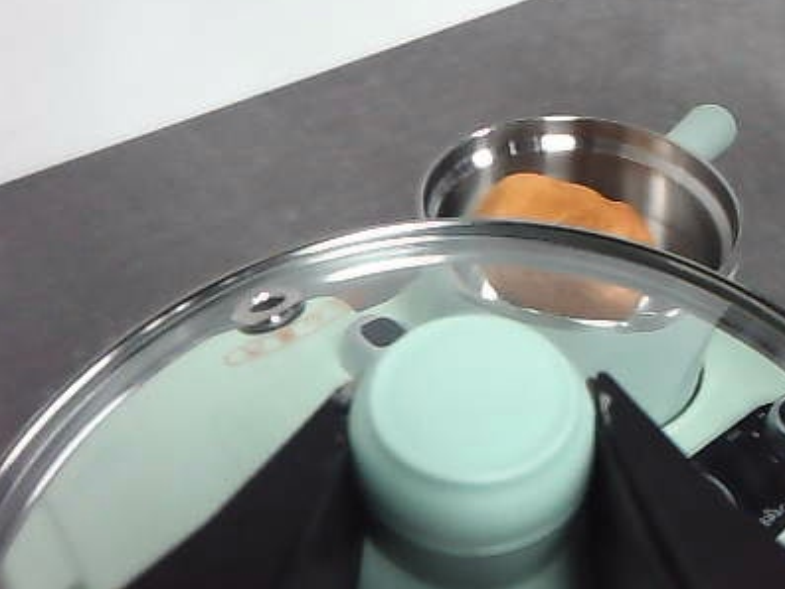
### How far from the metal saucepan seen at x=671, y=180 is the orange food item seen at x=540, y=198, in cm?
7.4

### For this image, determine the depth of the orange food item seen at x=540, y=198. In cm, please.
45.3

